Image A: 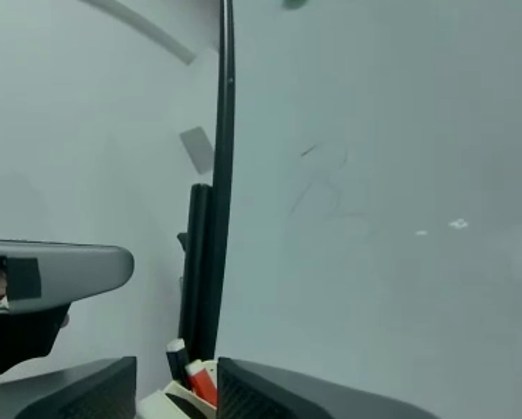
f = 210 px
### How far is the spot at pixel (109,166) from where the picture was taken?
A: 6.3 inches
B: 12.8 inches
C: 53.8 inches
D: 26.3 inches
D

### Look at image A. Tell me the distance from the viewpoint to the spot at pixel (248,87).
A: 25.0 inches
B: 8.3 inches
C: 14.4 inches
B

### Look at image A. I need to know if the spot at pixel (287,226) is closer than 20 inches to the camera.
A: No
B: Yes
B

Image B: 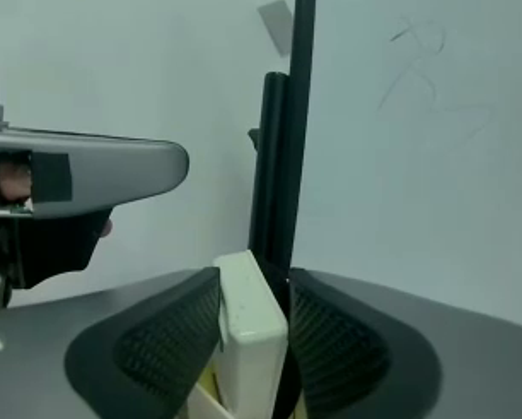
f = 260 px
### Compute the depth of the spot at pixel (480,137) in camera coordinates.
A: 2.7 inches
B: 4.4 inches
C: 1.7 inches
B

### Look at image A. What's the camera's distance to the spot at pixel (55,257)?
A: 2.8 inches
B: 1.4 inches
A

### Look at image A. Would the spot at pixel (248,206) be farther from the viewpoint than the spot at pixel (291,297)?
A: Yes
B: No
A

